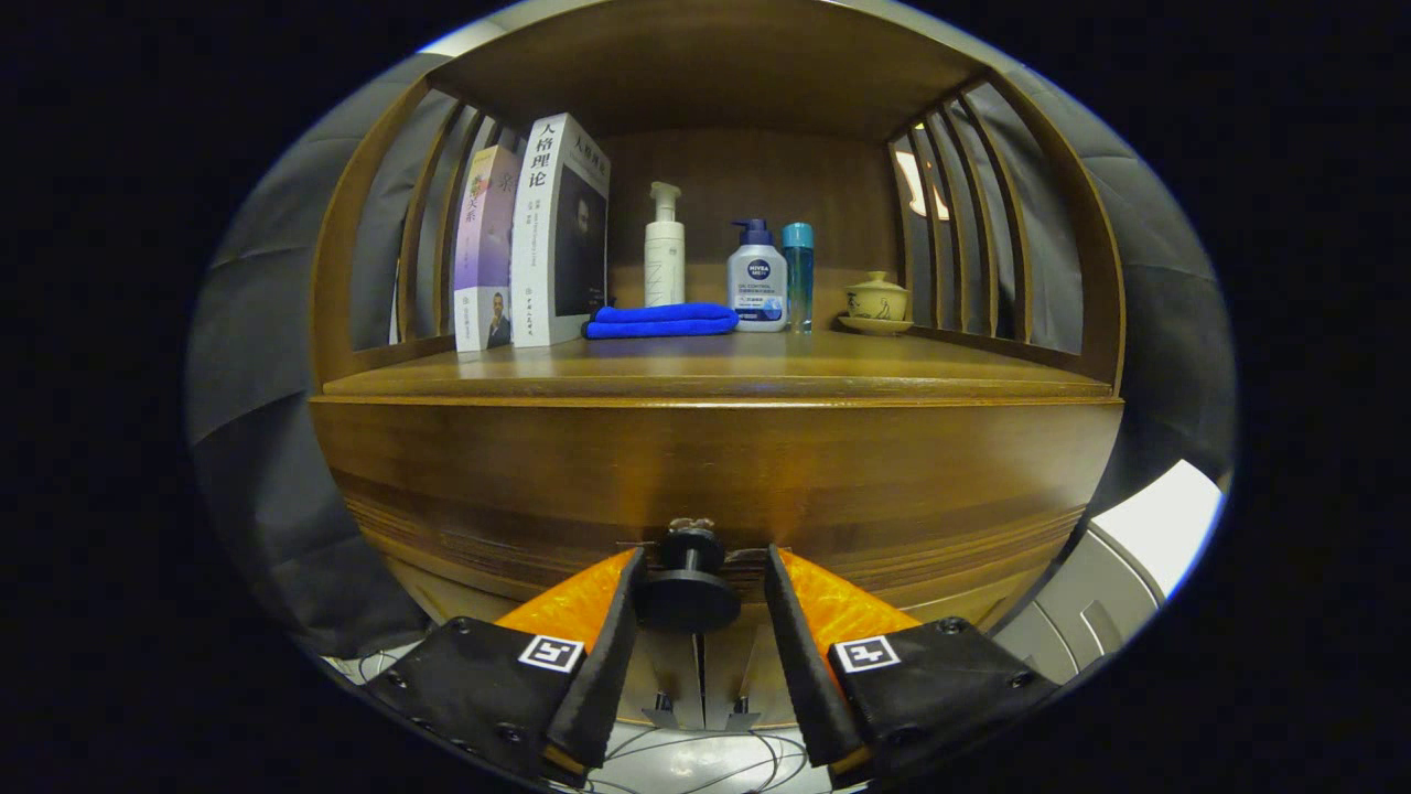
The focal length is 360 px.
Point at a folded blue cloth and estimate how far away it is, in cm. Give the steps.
Position in the image: (660, 322)
Opposite edges: (587, 323), (738, 317)
Apparent span = √((738 - 587)² + (323 - 317)²) = 151 px
Physical span ≈ 13.4 cm
Distance from the camera = focal length × physical span / apparent span = 360 × 13.4 / 151 = 31.9 cm
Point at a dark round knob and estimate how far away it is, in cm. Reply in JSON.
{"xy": [690, 586], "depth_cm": 10.7}
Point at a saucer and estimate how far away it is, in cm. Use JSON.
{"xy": [876, 326], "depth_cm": 35.0}
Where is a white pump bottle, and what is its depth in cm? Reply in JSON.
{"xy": [663, 247], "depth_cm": 33.9}
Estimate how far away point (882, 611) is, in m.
0.082
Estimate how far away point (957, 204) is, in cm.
25.7
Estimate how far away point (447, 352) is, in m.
0.271
